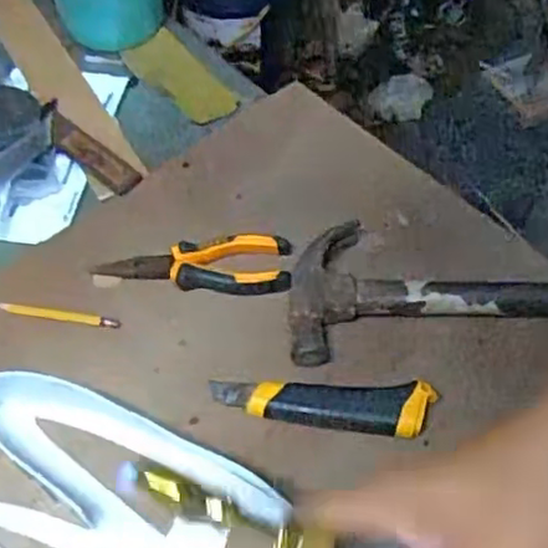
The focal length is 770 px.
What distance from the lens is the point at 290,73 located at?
168.1cm

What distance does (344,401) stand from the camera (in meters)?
0.55

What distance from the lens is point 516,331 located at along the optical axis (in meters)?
0.59

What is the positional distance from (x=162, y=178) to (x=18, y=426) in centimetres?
26.5

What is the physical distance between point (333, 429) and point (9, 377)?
0.757 ft

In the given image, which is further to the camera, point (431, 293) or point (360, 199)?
point (360, 199)

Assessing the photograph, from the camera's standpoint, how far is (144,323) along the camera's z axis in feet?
2.00

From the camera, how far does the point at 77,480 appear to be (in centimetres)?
52.7

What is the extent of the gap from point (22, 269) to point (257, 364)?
21.8 centimetres

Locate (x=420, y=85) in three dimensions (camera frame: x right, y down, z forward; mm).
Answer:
(324, -416, 1708)

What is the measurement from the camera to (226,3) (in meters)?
1.52

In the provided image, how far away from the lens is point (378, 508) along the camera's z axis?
31.0cm

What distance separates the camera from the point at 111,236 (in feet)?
2.23

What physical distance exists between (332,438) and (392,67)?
52.29 inches

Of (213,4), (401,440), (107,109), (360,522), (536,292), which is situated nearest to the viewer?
(360,522)

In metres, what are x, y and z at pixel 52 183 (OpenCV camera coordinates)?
(-0.199, -0.081, 0.704)

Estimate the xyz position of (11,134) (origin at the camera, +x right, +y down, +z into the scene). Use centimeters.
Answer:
(-24.7, -13.1, 74.2)

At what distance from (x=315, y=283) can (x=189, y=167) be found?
18.6 centimetres

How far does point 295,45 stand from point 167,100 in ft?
3.05

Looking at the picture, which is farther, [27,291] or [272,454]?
[27,291]

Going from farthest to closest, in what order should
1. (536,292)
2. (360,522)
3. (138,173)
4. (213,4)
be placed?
(213,4)
(138,173)
(536,292)
(360,522)

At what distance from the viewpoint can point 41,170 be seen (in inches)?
27.62

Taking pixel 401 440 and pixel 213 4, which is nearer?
pixel 401 440
